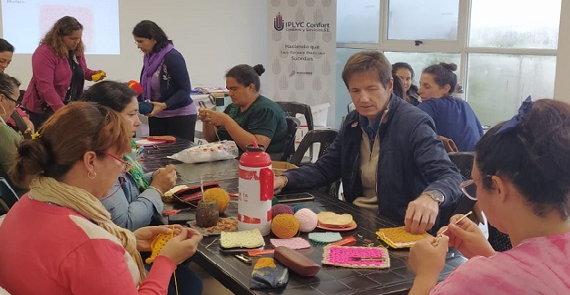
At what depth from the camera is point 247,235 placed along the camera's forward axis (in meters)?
1.67

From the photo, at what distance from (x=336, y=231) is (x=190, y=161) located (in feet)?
4.20

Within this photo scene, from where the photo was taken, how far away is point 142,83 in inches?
172

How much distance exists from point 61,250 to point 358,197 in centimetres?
142

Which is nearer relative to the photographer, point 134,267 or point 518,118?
point 518,118

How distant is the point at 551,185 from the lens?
3.30ft

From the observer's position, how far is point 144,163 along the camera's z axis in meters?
2.87

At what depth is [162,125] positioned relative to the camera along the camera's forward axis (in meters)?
4.28

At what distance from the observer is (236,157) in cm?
306

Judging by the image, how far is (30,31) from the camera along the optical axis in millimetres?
6281

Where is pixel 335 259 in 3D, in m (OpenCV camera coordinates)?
(0.13, 0.30, 1.53)

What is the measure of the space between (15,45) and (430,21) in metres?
4.55

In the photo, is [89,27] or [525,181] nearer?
[525,181]

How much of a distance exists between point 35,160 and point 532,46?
15.7 feet

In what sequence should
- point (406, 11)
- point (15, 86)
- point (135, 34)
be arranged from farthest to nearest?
point (406, 11) → point (135, 34) → point (15, 86)

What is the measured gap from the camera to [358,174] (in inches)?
92.4

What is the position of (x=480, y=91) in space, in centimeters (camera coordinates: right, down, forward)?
(195, -56, 571)

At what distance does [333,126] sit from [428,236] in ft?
18.5

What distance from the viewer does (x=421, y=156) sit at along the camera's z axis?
6.91 ft

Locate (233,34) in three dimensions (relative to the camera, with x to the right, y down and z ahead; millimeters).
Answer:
(-684, -1499, 7543)

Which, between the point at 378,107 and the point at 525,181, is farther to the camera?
the point at 378,107

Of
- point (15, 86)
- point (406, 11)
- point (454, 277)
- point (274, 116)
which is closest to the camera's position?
point (454, 277)

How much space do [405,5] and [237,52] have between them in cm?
232
